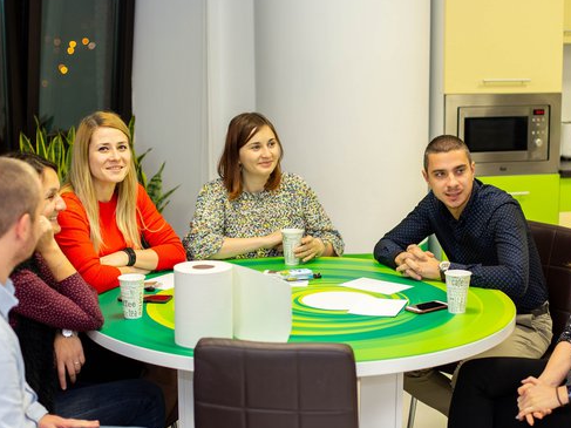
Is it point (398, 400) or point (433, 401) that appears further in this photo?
point (433, 401)

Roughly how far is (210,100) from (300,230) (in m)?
1.93

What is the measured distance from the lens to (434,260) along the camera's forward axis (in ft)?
9.57

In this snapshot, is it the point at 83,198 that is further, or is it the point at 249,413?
the point at 83,198

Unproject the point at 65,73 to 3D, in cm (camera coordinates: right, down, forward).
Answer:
(-119, -76, 479)

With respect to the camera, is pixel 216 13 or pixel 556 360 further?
pixel 216 13

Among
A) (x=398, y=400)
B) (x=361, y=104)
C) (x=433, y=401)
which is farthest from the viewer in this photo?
(x=361, y=104)

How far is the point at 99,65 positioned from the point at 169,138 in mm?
563

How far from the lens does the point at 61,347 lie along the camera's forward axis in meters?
2.61

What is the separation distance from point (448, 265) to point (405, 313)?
0.40 meters

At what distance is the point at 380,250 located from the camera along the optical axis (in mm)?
3177

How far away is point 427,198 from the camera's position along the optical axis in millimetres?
3304

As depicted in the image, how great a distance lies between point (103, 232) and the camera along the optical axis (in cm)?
314

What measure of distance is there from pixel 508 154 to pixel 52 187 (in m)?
2.78

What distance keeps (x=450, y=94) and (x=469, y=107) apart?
0.40 ft

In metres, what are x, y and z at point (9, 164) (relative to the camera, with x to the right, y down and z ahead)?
(-0.56, -0.10, 1.78)

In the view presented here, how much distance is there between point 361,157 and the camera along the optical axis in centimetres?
440

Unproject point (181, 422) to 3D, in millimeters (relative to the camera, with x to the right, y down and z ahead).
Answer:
(-290, 581, 2446)

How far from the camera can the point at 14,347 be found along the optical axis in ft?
5.76

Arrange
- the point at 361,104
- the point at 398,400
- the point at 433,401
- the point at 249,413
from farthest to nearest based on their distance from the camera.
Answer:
the point at 361,104 → the point at 433,401 → the point at 398,400 → the point at 249,413

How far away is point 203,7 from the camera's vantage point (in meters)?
4.84

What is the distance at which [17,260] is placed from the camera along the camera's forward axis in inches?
71.3

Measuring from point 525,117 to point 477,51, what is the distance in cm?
46
